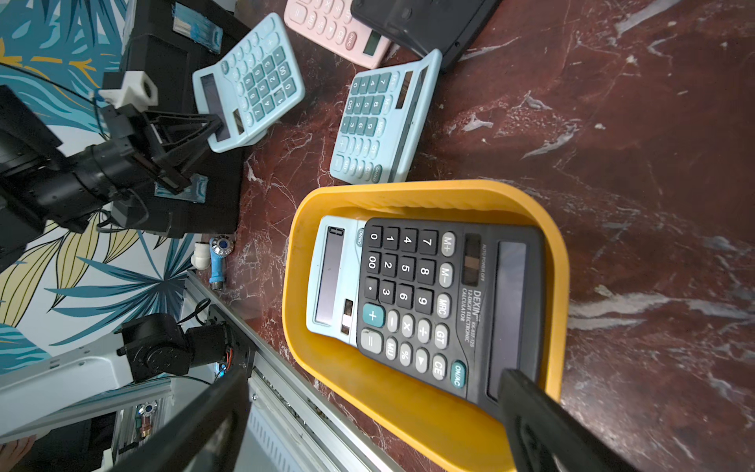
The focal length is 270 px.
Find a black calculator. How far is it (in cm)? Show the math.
Location: (452, 305)
Opposite edges: (357, 312), (543, 323)
Span in the image = √((543 - 357)² + (323 - 312)²) = 186 px
Real span ≈ 14.7 cm
Depth = focal length × real span / span in the image = 270 × 14.7 / 186 = 21.3 cm
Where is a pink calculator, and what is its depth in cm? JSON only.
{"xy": [321, 20], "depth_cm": 31.7}
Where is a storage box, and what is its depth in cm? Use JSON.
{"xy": [444, 426], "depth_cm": 18.0}
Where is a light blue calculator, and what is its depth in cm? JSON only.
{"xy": [250, 87], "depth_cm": 34.2}
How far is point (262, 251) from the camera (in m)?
0.461
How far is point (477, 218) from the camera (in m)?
0.199
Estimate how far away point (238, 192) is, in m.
0.530
